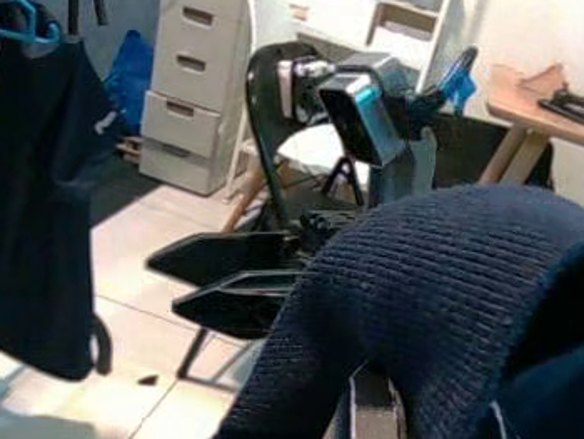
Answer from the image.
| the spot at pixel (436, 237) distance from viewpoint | 9.4 cm |
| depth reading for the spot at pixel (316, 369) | 10.6 cm |
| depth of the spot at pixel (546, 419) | 10.2 cm |
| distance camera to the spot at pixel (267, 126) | 111.8 cm |
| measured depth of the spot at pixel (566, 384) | 9.8 cm |
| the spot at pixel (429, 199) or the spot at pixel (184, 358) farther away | the spot at pixel (184, 358) |
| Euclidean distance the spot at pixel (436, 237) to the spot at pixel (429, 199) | 1.3 cm |
